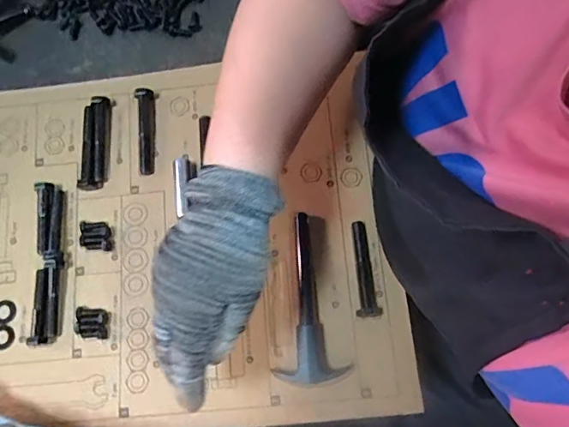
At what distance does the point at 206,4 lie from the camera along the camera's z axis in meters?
0.497

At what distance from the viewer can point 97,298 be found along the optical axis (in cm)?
40.2

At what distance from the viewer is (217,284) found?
27.5cm

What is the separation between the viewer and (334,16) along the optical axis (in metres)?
0.318

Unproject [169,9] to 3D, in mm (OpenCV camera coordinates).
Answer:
(-114, -202, 488)

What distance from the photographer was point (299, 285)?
0.398 metres

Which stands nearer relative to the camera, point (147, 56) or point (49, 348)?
point (49, 348)

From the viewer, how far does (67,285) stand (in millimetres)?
405

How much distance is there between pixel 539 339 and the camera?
0.217 metres

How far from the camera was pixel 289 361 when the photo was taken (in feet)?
1.240

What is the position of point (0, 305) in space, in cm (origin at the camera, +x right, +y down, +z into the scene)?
(-23.3, 7.6, 40.6)

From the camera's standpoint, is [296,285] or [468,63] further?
[296,285]

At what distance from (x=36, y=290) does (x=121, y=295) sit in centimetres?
6.8

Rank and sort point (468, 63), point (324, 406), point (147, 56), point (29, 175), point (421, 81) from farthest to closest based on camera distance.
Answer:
point (147, 56) > point (29, 175) > point (324, 406) > point (421, 81) > point (468, 63)

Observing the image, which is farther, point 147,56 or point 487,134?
point 147,56

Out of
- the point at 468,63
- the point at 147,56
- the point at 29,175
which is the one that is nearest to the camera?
the point at 468,63

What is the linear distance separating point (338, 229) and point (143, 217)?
0.165 metres

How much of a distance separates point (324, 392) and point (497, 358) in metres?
0.157

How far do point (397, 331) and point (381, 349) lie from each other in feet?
0.060

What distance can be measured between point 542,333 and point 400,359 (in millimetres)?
171

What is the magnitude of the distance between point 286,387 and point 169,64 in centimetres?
32.3

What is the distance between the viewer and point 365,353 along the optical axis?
37.7 centimetres

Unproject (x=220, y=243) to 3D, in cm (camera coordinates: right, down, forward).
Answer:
(-3.6, 1.7, 28.0)
